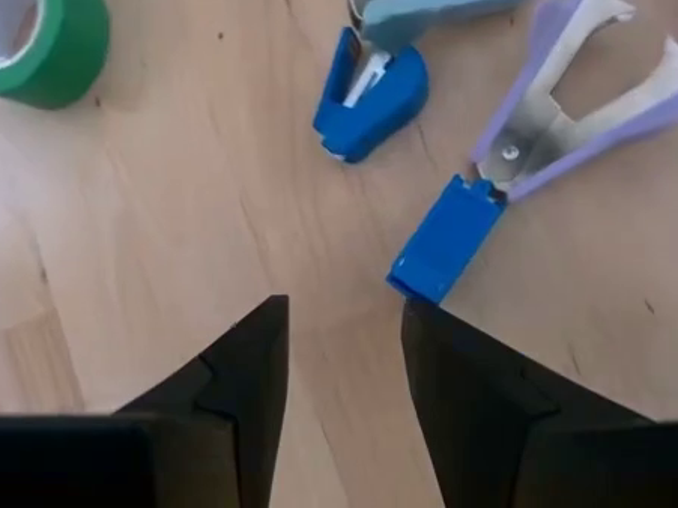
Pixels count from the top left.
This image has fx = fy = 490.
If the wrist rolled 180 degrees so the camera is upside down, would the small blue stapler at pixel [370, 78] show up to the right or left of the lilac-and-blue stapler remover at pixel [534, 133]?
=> right
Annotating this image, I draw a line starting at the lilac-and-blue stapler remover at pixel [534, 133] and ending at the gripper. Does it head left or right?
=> left
